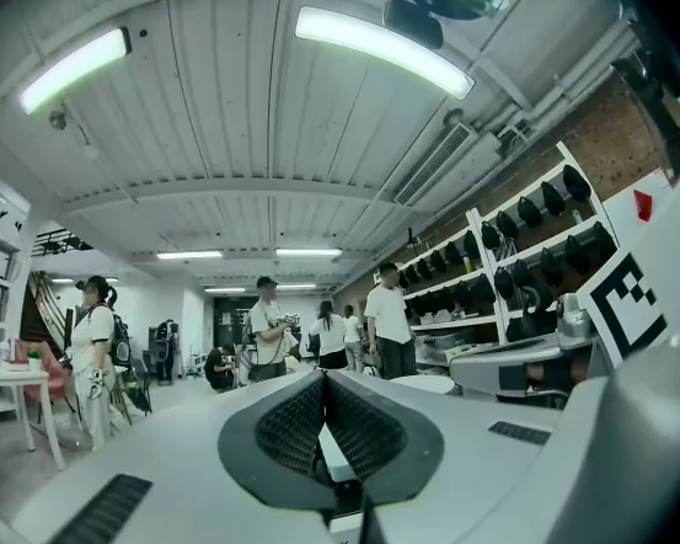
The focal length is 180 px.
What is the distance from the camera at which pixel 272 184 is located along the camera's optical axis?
7.309ft

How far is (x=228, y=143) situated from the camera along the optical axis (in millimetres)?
1630

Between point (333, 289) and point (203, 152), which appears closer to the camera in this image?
point (203, 152)

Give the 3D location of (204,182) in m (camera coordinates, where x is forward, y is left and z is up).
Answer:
(1.939, 1.728, 1.194)

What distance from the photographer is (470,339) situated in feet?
6.590

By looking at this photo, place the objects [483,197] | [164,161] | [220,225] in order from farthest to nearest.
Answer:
[220,225] > [483,197] > [164,161]

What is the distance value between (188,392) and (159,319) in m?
2.391

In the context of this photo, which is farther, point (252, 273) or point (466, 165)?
point (252, 273)

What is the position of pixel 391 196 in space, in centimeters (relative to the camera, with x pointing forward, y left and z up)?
(284.6, -83.2, 120.7)

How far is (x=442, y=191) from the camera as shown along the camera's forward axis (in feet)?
7.956

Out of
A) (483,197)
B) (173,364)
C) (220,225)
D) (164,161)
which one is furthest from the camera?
(173,364)

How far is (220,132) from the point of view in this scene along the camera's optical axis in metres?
1.477

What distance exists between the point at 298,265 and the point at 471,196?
4296mm

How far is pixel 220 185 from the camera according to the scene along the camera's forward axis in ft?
6.555

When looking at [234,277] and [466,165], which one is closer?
[466,165]

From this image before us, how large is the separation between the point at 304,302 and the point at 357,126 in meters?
4.889

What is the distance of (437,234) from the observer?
306.6 centimetres

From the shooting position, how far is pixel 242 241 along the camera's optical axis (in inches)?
148.05

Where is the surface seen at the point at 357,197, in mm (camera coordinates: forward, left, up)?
(2584, -256, 1067)

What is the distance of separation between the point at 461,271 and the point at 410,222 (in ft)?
6.083

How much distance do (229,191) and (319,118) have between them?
1.383 m

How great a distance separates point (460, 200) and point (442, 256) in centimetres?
118.9

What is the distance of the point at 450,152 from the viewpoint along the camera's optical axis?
1795 millimetres
